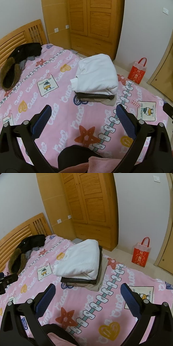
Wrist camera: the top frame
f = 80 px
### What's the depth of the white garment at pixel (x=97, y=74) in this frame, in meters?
0.472

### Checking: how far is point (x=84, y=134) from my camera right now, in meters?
0.436

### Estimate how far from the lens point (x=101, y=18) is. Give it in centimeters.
81.8

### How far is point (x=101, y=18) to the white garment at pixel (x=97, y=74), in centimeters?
93.9

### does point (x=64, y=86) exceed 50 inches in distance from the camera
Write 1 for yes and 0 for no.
0

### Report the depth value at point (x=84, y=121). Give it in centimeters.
48.7

